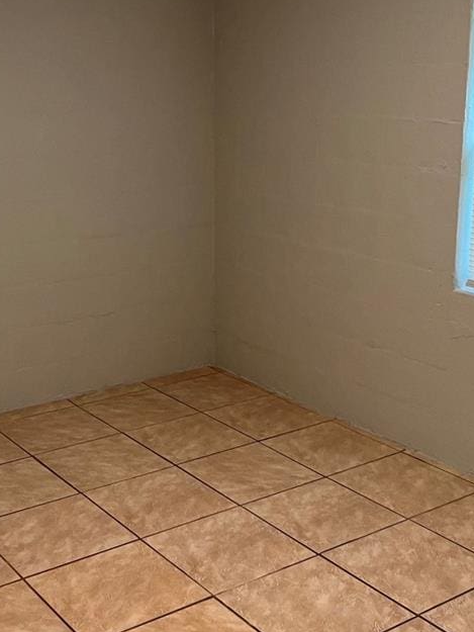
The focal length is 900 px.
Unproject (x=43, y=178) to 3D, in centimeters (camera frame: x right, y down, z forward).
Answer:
(-89, -64, 413)

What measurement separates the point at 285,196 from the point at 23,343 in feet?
4.67

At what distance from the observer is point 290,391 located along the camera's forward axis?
14.7ft

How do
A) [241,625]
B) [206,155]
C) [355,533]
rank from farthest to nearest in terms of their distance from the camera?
[206,155], [355,533], [241,625]

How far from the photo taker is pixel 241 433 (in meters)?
4.07

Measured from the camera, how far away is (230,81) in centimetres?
448

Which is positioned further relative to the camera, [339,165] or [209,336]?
[209,336]

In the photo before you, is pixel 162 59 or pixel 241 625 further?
pixel 162 59

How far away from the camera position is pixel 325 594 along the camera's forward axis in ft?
9.33

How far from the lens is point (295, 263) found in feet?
14.1

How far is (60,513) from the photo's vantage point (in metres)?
3.32

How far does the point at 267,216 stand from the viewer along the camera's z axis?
14.5ft

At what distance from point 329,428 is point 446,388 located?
0.65 meters

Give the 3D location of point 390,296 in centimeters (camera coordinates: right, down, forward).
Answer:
(65, -8, 386)

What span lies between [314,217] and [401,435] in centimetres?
105

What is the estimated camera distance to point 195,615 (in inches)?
107

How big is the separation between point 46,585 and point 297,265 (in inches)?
79.2

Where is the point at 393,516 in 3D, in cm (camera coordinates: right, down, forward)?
(57, 73, 334)

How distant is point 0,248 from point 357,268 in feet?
5.30

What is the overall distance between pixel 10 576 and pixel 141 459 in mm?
971

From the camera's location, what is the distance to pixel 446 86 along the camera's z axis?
347cm

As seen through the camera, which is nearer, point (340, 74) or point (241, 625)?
point (241, 625)

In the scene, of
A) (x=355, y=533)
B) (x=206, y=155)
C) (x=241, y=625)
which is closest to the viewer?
(x=241, y=625)
